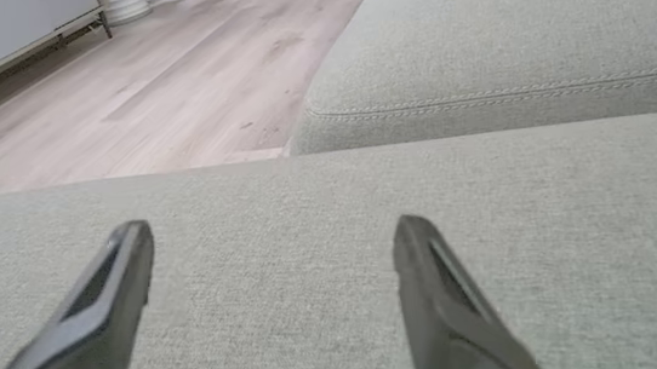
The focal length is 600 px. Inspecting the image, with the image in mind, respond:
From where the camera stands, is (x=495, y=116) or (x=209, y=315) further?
(x=495, y=116)

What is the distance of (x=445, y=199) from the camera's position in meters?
0.262

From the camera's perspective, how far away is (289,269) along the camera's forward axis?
9.47 inches

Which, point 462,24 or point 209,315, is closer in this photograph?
point 209,315

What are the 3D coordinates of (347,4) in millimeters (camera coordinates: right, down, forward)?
(66, -673, 2252)

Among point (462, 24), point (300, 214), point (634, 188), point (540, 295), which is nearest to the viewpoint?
point (540, 295)

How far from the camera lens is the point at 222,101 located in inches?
65.06

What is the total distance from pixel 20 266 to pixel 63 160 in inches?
53.79

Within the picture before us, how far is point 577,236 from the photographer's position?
22.2 centimetres

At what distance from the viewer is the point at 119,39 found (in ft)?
9.352

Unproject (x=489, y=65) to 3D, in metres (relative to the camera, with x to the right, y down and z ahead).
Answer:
(0.126, -0.094, 0.491)

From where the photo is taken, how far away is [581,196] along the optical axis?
9.62 inches

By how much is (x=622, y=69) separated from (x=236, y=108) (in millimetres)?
1216

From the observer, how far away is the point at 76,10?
105.67 inches

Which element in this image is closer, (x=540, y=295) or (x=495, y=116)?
(x=540, y=295)

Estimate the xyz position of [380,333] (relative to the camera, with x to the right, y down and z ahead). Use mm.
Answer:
(17, 49, 199)

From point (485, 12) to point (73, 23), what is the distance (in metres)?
2.552

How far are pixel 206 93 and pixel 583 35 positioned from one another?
1.378m

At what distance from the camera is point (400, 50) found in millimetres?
549

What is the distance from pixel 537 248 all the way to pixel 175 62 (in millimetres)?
2111

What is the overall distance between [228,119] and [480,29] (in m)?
1.047

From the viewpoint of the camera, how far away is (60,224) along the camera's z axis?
1.107ft

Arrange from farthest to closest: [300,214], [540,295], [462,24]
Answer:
[462,24]
[300,214]
[540,295]
